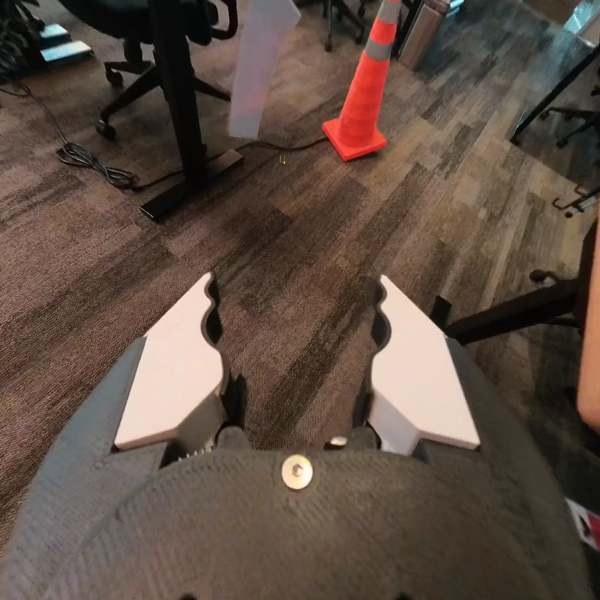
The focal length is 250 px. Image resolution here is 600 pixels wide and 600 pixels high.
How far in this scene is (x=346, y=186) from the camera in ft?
4.60

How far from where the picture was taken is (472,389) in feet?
0.23

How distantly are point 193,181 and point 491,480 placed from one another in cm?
130.9

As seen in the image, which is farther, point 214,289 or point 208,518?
point 214,289

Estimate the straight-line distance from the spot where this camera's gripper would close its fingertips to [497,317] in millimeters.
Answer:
831

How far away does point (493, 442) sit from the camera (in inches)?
2.33

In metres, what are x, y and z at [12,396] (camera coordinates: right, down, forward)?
(-0.842, 0.282, 0.738)

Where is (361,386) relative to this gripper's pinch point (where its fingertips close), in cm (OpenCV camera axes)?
(23.7, 35.0, 82.1)

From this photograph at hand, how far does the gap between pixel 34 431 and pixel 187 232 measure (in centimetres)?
80.3

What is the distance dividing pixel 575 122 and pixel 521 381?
3.01 metres

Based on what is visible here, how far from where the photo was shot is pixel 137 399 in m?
0.07

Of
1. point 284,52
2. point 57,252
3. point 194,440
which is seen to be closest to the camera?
point 194,440

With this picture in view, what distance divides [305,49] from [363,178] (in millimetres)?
1298

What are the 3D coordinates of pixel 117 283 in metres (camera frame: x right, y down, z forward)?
(-0.673, -0.062, 0.927)

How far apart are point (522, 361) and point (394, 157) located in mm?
1354

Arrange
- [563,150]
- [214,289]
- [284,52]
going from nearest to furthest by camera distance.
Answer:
[214,289] < [284,52] < [563,150]

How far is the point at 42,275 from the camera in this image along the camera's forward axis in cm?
88.1

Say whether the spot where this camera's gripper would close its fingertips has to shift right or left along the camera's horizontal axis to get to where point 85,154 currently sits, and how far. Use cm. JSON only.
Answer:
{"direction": "left", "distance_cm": 92.1}

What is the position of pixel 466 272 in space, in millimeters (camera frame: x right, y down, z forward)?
(886, -146, 1340)

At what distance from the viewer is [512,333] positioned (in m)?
1.24

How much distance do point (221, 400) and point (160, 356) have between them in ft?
0.09

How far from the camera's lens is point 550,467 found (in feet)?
3.34

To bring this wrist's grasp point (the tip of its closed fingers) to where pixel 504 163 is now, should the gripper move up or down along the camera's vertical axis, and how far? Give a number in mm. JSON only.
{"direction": "up", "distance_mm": 1008}

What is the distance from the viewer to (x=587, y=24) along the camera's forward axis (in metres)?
3.65

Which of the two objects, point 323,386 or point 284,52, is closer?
point 323,386

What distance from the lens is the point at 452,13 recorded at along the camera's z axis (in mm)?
1934

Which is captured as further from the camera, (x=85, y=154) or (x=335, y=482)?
(x=85, y=154)
